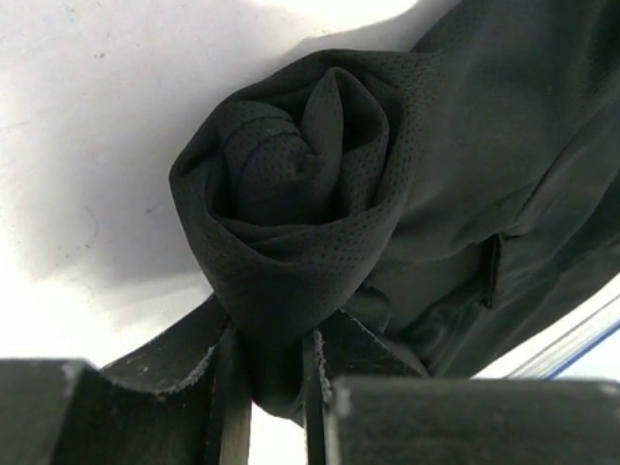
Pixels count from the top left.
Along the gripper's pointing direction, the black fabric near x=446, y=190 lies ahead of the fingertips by 2.7 cm.
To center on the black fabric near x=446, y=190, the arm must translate right.
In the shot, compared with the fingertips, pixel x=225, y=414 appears lower.
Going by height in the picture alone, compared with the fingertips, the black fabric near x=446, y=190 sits higher.
